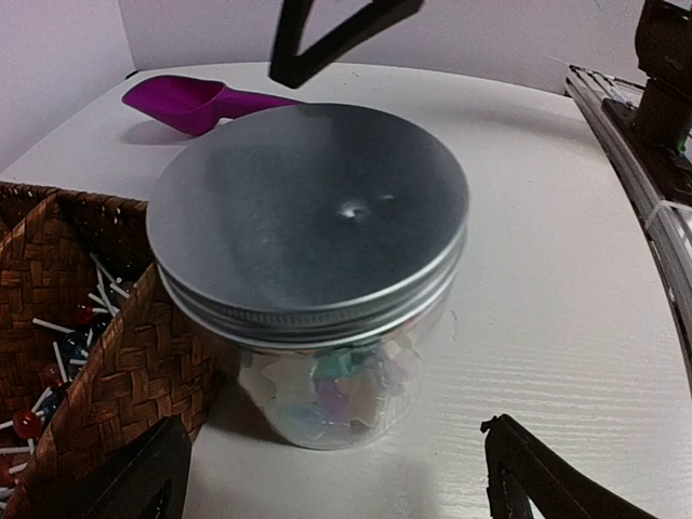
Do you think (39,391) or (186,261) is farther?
(39,391)

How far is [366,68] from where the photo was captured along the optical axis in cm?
44.1

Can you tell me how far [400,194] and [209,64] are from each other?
60.0 cm

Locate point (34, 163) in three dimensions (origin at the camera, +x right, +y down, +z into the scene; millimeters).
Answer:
(-374, -110, 342)

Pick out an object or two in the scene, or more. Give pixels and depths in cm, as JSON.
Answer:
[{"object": "magenta scoop", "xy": [205, 103], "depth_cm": 32.3}]

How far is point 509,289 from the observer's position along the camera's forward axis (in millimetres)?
187

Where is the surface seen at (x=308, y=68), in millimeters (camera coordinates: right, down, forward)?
(-12, -80, 147)

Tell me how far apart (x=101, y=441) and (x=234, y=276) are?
0.226 feet

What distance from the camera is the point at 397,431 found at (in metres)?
0.140

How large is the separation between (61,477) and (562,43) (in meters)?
0.605

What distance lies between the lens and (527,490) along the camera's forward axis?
0.221 ft

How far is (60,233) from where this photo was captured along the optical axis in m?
0.149

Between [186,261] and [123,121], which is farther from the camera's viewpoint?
[123,121]

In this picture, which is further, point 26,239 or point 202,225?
point 26,239

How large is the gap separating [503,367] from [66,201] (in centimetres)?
21.9

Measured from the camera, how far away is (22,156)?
0.367 meters

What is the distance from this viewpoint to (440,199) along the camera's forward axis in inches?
3.25

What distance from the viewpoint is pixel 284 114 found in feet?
0.370
